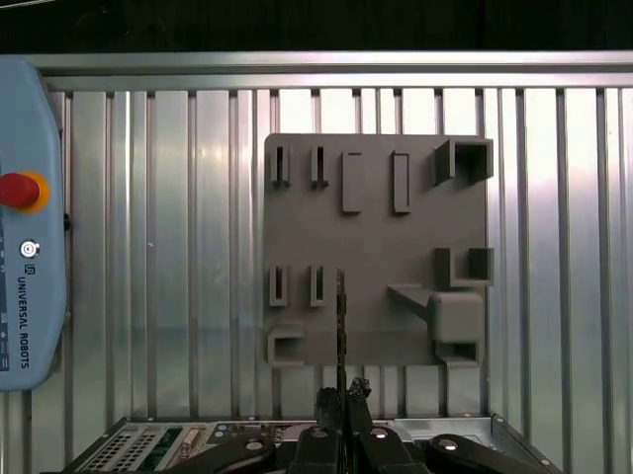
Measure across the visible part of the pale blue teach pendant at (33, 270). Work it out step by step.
Real size ~ 28.2 cm
Edge pixels: (33, 68), (33, 388)
Size in the image = 388 - 68 = 320 px
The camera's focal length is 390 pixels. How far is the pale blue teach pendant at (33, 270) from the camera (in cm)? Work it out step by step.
Distance = focal length * real size / size in the image = 390 * 28.2 / 320 = 34.4 cm
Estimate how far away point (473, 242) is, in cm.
36.6
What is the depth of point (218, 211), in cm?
37.0
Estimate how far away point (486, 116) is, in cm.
37.6
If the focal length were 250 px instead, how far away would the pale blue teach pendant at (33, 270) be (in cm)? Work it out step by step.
Distance = focal length * real size / size in the image = 250 * 28.2 / 320 = 22.0 cm
